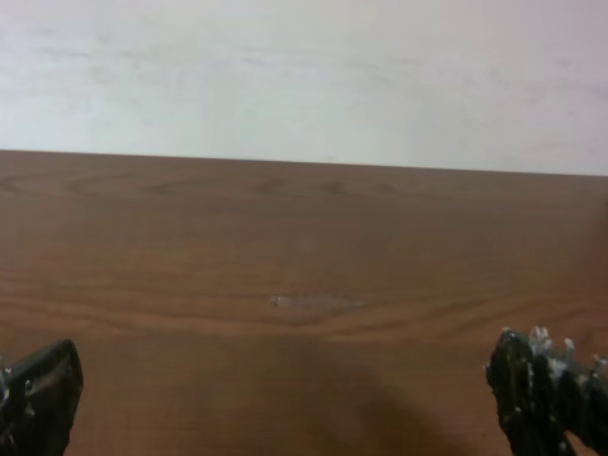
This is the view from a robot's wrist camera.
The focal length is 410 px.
What's the z-distance of the pale wall at (280,63) from the camera, in millimetres? No need to be exact. Answer in a sentence.
The photo places the pale wall at (280,63) at a depth of 529 mm.

Distance from camera: which is greater, the spot at (424,27) or the spot at (317,318)? Answer in a sentence.
Of the spot at (424,27) and the spot at (317,318), the camera is farther from the spot at (424,27).

The spot at (278,317) vs the spot at (336,127): is the first one nearer the camera?
Yes.

Depth of the spot at (316,136) from the viewer, in millimetres? No need to be exact. Answer in a sentence.
Looking through the camera, the spot at (316,136) is about 582 mm away.

Distance from the spot at (278,317) to the spot at (424,27), in millimetres? No need to be exact. Answer in a sentence.
The spot at (424,27) and the spot at (278,317) are 411 mm apart.

